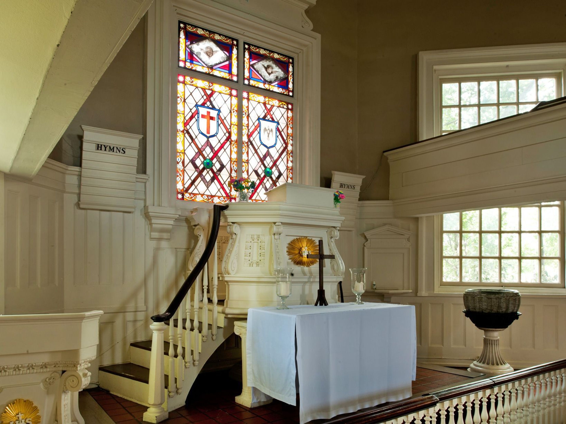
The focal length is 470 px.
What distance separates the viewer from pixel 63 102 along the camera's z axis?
6.52 ft

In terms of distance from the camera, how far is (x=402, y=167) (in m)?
5.98

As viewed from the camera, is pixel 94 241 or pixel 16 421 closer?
pixel 16 421

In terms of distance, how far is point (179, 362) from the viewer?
3520 mm

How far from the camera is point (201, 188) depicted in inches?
205

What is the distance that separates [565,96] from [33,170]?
215 inches

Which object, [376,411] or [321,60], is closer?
[376,411]

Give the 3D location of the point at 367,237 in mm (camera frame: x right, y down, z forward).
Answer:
(1095, 334, 6141)

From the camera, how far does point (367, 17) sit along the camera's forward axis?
657 cm

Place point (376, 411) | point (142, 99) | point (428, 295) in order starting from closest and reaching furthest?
point (376, 411) → point (142, 99) → point (428, 295)

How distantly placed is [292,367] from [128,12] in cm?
250

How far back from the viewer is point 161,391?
332 cm

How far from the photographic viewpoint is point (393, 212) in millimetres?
6098

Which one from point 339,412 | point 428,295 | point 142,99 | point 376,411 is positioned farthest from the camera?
point 428,295

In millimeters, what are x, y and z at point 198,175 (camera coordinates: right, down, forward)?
(-926, -406, 5191)

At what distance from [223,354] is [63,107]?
3.52m

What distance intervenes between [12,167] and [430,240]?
463cm

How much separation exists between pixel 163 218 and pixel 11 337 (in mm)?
2483

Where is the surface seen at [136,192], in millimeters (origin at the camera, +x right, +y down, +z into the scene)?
(-1434, -194, 4609)

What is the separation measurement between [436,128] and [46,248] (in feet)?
15.7

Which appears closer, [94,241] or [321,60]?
[94,241]

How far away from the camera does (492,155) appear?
4914 millimetres

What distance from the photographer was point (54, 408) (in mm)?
2387
